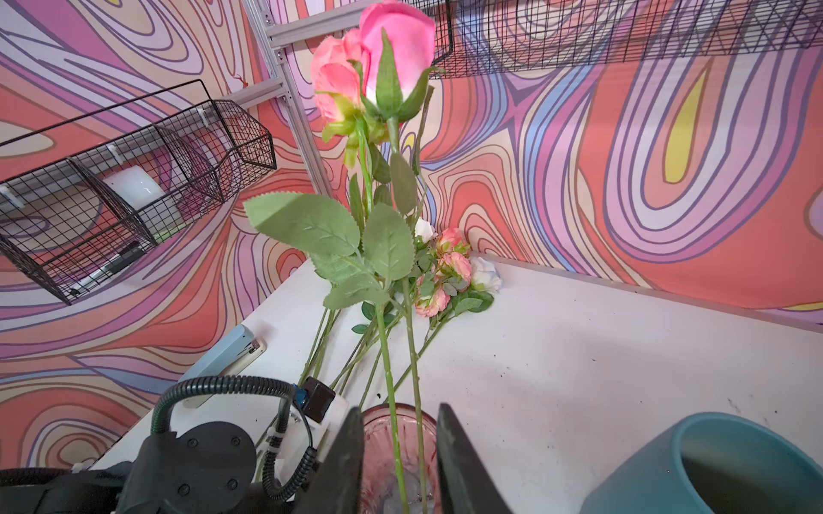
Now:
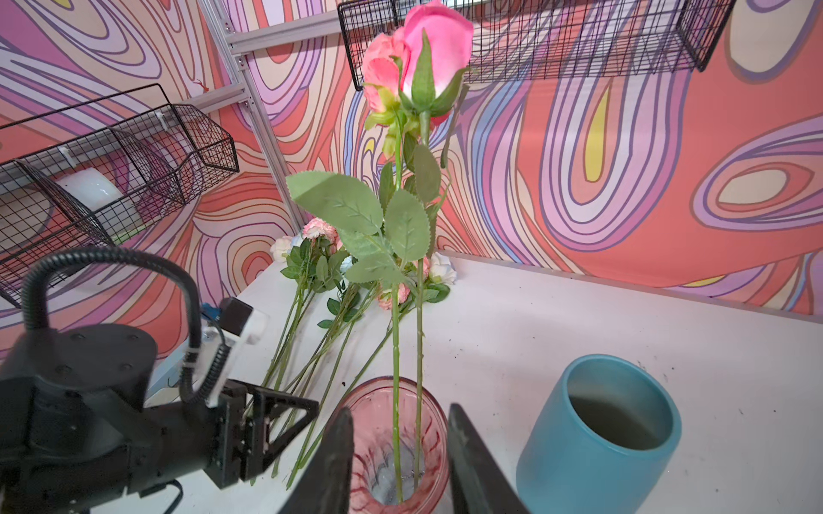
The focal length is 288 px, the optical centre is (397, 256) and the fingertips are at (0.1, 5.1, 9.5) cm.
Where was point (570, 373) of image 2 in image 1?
[683, 432]
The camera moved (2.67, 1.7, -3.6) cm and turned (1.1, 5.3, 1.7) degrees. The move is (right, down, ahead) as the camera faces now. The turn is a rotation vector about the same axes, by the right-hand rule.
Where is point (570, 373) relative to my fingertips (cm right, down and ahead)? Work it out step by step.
Match in image 1: (683, 432)
Lens distortion: small
Corrected for the turn = (683, 432) rotated by (-1.1, -5.3, -1.7) degrees = (642, 417)
Shift in x = 642 − 570 = 72 px
Pixels from centre = 642 − 397 = 245 px
Depth = (focal length × move right − pixels from centre × move ahead) / shift = (288 × 2.67 − 245 × (-3.6)) / 72 = (768.96 − (-882)) / 72 = 1650.96 / 72 = 22.9 cm
Right of the camera ≈ 13.8 cm
Down from the camera ≈ 8.7 cm
From the fingertips = (right, down, depth) − fingertips = (13.8, 8.7, 22.9) − (0.1, 5.1, 9.5) = (13.7, 3.6, 13.4) cm
Between the fingers? no
